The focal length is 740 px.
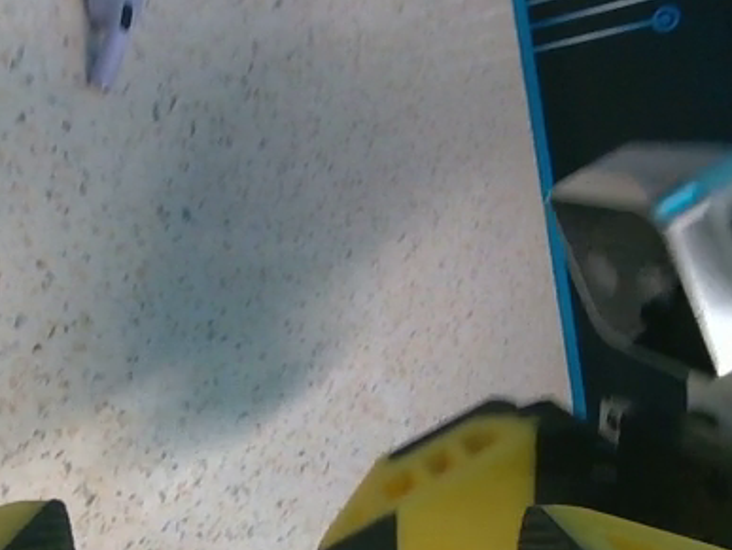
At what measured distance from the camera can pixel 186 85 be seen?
22.6 centimetres

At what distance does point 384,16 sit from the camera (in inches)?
14.00

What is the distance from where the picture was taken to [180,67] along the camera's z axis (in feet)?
0.736

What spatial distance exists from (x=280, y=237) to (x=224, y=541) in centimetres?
10.5

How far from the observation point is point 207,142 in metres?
0.234

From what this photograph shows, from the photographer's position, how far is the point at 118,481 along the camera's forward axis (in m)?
0.191

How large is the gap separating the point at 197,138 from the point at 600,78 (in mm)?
449

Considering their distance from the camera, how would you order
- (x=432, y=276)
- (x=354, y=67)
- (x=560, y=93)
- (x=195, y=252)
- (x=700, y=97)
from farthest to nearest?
(x=560, y=93), (x=700, y=97), (x=432, y=276), (x=354, y=67), (x=195, y=252)

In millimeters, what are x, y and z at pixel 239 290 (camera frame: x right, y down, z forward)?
(-42, 5, 242)

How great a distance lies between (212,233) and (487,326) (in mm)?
248

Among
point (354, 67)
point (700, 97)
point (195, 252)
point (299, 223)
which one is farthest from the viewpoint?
point (700, 97)

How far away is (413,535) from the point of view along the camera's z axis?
177 millimetres

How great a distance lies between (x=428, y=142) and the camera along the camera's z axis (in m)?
0.390

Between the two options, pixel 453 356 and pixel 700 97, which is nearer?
pixel 453 356

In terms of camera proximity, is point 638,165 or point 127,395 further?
point 127,395

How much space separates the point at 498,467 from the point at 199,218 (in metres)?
0.115

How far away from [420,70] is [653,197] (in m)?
0.263

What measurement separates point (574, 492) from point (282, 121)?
16.2 cm

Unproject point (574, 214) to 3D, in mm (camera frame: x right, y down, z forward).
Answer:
(44, -13, 165)

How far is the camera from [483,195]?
456mm

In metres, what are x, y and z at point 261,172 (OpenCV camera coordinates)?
(-0.037, -0.036, 0.259)

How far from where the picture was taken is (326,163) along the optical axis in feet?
0.976

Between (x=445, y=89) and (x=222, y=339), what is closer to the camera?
(x=222, y=339)
